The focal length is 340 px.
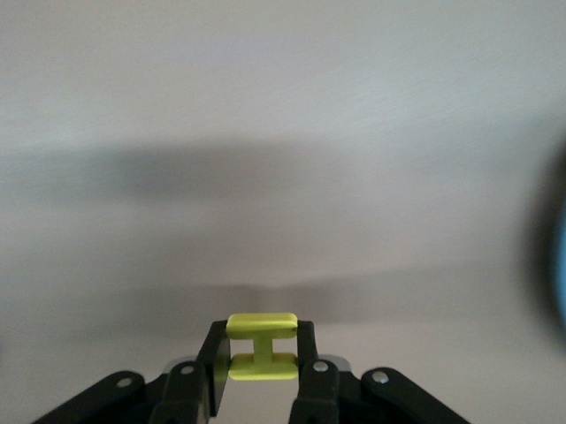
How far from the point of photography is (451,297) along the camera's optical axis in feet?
0.656

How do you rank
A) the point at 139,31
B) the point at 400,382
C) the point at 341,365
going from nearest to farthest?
the point at 400,382
the point at 139,31
the point at 341,365

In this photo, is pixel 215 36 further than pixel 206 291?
No

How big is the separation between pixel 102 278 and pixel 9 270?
0.175 ft

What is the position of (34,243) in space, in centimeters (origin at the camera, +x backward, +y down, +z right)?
(-19.2, 1.7, -14.2)

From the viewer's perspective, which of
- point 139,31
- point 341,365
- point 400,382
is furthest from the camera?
point 341,365

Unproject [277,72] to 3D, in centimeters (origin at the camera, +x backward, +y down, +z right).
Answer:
(-17.5, -7.2, -0.4)

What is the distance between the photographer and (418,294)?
0.655ft

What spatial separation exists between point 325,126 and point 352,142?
0.66 inches

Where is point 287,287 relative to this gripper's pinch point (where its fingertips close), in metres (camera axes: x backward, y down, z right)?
(-0.034, -0.017, 0.012)

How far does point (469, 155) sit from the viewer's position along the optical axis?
0.602ft

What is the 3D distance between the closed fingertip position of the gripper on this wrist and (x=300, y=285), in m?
0.043

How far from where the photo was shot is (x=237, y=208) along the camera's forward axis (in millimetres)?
189

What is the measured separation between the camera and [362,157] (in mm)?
184

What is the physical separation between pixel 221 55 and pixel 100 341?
17.9 centimetres

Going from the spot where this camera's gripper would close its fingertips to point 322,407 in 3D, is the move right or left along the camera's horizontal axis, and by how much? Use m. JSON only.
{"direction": "right", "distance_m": 0.021}

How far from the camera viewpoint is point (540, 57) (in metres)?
0.174

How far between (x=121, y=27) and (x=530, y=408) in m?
0.325

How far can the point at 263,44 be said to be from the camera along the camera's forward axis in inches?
6.77

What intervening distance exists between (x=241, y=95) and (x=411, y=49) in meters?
0.090

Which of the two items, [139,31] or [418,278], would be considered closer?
[139,31]

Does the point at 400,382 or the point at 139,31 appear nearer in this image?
the point at 400,382

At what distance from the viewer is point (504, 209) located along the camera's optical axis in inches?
7.44

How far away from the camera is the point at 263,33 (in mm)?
171

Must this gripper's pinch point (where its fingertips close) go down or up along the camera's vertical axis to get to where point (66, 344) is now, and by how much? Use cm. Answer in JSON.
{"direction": "down", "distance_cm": 2.0}

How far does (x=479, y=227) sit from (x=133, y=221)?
7.61 inches

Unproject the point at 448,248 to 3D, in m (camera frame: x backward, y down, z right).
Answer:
(-0.194, 0.020, 0.093)
